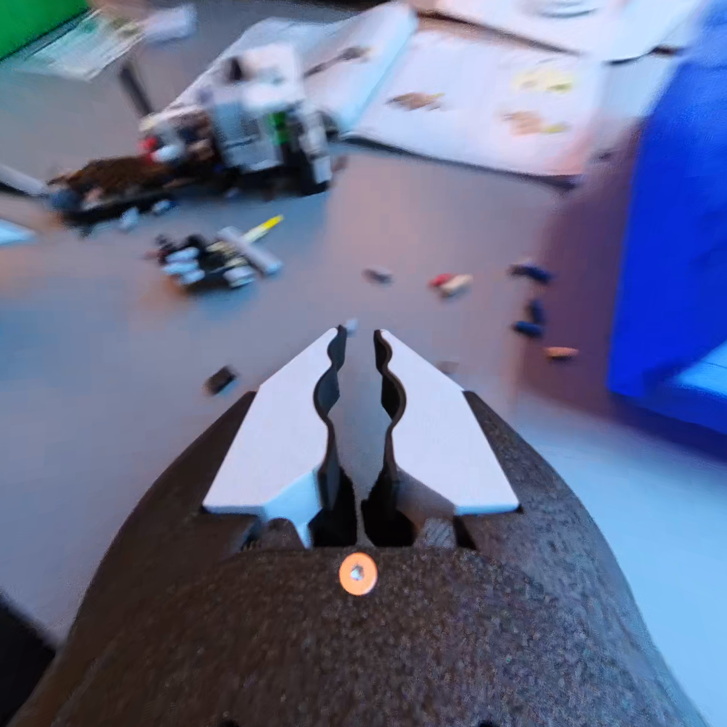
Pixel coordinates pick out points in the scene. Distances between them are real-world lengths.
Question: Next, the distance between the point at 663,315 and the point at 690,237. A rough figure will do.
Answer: 4 centimeters

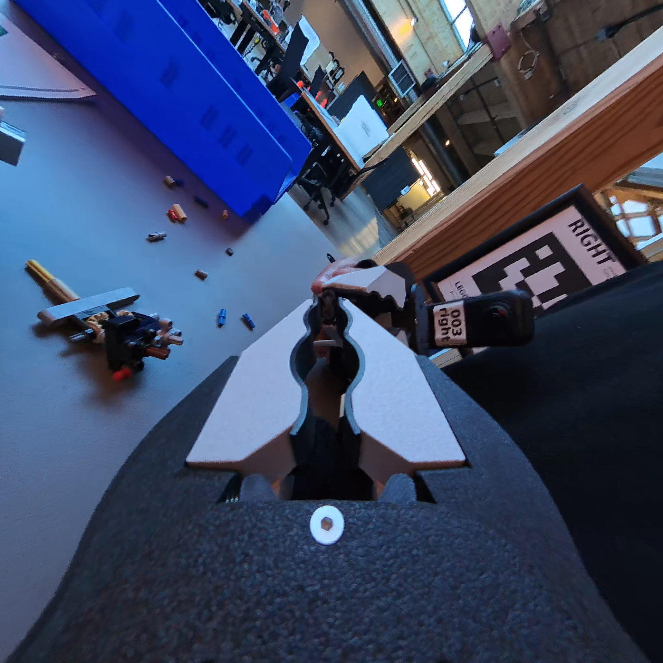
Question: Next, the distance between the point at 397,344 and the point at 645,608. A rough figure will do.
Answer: 20 centimeters

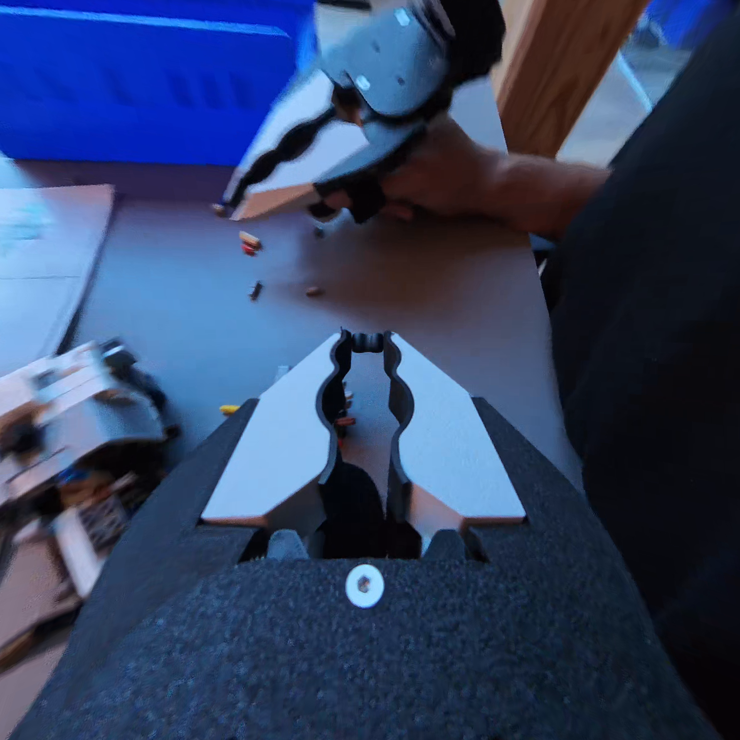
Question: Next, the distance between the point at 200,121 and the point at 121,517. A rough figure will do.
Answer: 30 centimeters

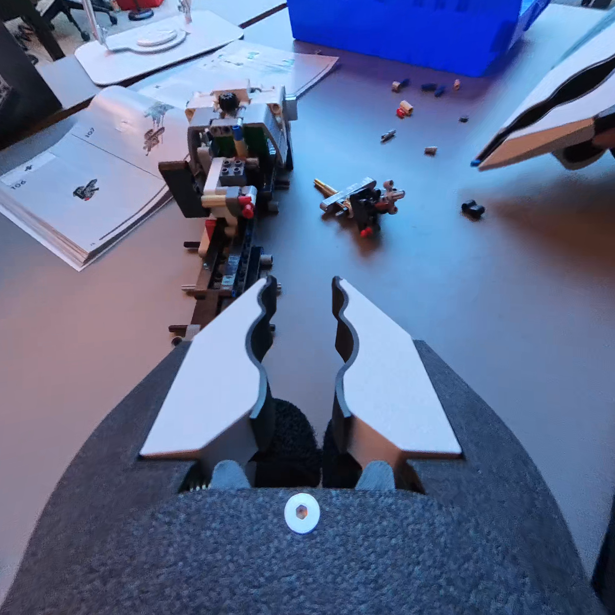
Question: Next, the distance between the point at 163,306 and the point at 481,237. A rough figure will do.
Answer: 24 centimeters

